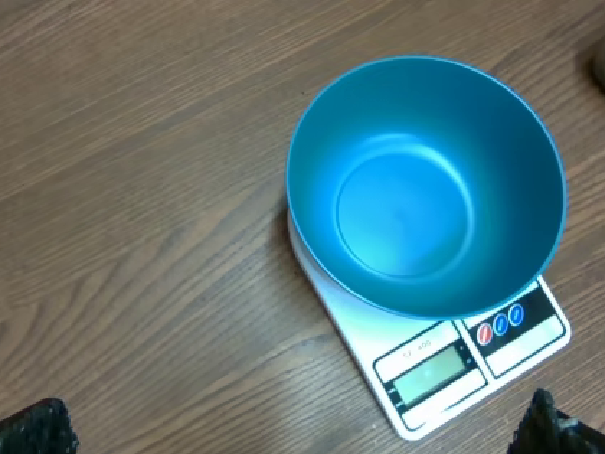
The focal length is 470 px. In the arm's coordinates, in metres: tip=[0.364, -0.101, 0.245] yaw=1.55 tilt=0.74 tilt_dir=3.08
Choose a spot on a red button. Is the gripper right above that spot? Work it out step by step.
Red button: at (484, 332)
Going straight down, the gripper lands at: (285, 405)
Offset right in the picture ≈ 0.143 m
Offset up in the picture ≈ 0.052 m
Picture right, in the arm's axes = (cos(yaw), sin(yaw)) = (cos(1.55), sin(1.55)) = (0.021, 1.000)
Picture up, in the arm's axes = (-sin(yaw), cos(yaw)) = (-1.000, 0.021)
Move = offset right × picture right + offset up × picture up = 0.143 × (0.021, 1.000) + 0.052 × (-1.000, 0.021) = (-0.049, 0.144) m
Goal = tip + move = (0.364, -0.101) + (-0.049, 0.144) = (0.315, 0.043) m
Distance to move = √((-0.049)² + 0.144²) = 0.152 m
Lined up (within 0.02 m)? 0.152 ≥ 0.02, so no
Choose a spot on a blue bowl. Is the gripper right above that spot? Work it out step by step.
Blue bowl: at (427, 182)
Going straight down, the gripper lands at: (285, 405)
Offset right in the picture ≈ 0.100 m
Offset up in the picture ≈ 0.157 m
Picture right, in the arm's axes = (cos(yaw), sin(yaw)) = (cos(1.55), sin(1.55)) = (0.021, 1.000)
Picture up, in the arm's axes = (-sin(yaw), cos(yaw)) = (-1.000, 0.021)
Move = offset right × picture right + offset up × picture up = 0.100 × (0.021, 1.000) + 0.157 × (-1.000, 0.021) = (-0.155, 0.103) m
Goal = tip + move = (0.364, -0.101) + (-0.155, 0.103) = (0.209, 0.002) m
Distance to move = √((-0.155)² + 0.103²) = 0.186 m
Lined up (within 0.02 m)? 0.186 ≥ 0.02, so no
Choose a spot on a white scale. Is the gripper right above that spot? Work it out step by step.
White scale: at (434, 365)
Going straight down, the gripper lands at: (285, 405)
Offset right in the picture ≈ 0.104 m
Offset up in the picture ≈ 0.028 m
Picture right, in the arm's axes = (cos(yaw), sin(yaw)) = (cos(1.55), sin(1.55)) = (0.021, 1.000)
Picture up, in the arm's axes = (-sin(yaw), cos(yaw)) = (-1.000, 0.021)
Move = offset right × picture right + offset up × picture up = 0.104 × (0.021, 1.000) + 0.028 × (-1.000, 0.021) = (-0.026, 0.105) m
Goal = tip + move = (0.364, -0.101) + (-0.026, 0.105) = (0.338, 0.004) m
Distance to move = √((-0.026)² + 0.105²) = 0.108 m
Lined up (within 0.02 m)? 0.108 ≥ 0.02, so no
